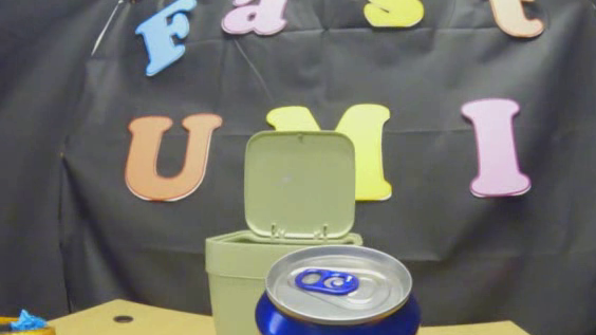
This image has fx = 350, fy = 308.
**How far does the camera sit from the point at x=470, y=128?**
Maybe 81.1cm.

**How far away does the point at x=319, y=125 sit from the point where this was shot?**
Around 96.0cm.

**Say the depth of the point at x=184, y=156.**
Depth: 99.8cm.

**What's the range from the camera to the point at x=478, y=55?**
Approximately 84.7cm.

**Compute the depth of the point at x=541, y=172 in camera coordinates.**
The depth is 71.4cm.

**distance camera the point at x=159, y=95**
I'd estimate 106.2cm.

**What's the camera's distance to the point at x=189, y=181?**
Somewhere near 97.6cm.

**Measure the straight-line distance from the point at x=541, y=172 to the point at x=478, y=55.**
They're about 42.8cm apart.

